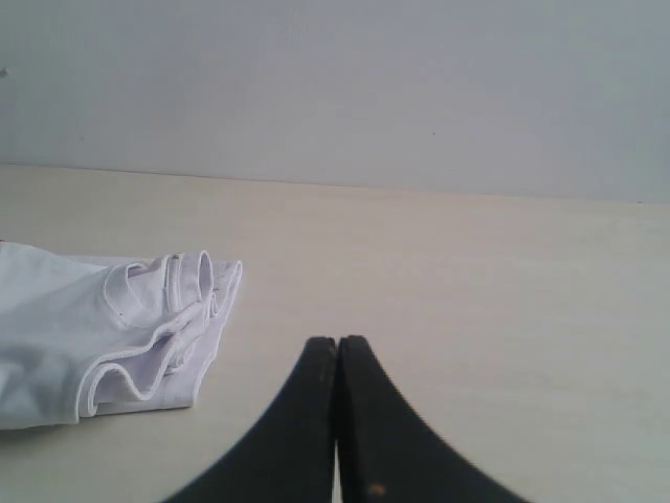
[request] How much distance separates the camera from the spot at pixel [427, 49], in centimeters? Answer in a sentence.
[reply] From where the picture was taken, the spot at pixel [427, 49] is about 59.4 centimeters away.
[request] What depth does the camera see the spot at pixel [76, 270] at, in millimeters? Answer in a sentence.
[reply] In this image, the depth of the spot at pixel [76, 270] is roughly 474 millimeters.
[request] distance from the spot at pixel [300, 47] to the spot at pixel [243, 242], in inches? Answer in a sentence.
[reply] The segment joining the spot at pixel [300, 47] and the spot at pixel [243, 242] has a length of 9.4 inches.
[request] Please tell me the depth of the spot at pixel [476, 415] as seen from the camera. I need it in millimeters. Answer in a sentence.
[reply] From the lens, the spot at pixel [476, 415] is about 365 millimeters away.
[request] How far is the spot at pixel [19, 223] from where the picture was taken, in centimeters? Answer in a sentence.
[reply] From where the picture was taken, the spot at pixel [19, 223] is about 55.9 centimeters away.
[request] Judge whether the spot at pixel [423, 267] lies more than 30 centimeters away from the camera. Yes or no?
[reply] Yes
